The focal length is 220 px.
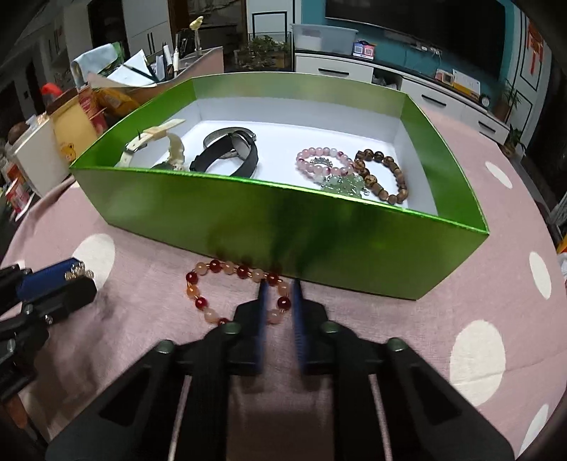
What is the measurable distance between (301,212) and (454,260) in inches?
3.06

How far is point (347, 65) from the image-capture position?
1218mm

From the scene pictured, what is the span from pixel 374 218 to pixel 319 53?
1753mm

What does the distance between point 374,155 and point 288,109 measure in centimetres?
11.7

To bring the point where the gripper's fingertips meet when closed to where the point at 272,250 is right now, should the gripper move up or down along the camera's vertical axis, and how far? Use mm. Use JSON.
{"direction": "up", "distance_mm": 26}

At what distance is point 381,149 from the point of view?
0.223 meters

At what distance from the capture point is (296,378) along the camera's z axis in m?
0.096

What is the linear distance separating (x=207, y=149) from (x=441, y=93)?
1.860m

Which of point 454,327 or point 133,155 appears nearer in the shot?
point 454,327

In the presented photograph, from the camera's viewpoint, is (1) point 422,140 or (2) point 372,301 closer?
(2) point 372,301

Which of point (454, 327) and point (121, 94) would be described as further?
point (121, 94)

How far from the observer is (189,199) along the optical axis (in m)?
0.095

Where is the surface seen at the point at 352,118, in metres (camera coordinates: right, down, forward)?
(0.085, -0.132, 0.224)

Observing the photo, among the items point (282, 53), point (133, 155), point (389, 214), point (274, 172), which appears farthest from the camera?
point (282, 53)

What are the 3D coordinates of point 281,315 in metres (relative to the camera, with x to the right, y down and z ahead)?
(0.000, 0.049, 0.119)

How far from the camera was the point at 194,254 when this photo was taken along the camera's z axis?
145mm

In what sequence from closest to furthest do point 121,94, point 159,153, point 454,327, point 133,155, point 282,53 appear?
point 454,327, point 133,155, point 159,153, point 121,94, point 282,53

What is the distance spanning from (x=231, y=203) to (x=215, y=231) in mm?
29

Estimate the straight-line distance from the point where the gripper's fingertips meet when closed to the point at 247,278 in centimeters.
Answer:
2.3

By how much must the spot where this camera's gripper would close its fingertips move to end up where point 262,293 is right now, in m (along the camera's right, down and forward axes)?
(-0.010, -0.003, -0.016)

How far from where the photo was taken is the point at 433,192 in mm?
121

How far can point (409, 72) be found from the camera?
3.622 feet

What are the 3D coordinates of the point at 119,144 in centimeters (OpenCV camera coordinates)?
(-15.5, -8.3, 15.7)

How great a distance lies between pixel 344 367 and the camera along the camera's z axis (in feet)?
0.190

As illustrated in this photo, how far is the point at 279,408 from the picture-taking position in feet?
0.281

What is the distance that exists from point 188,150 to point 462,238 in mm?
262

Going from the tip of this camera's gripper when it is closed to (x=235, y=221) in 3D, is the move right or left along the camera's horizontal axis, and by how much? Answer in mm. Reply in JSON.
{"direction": "left", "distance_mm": 22}
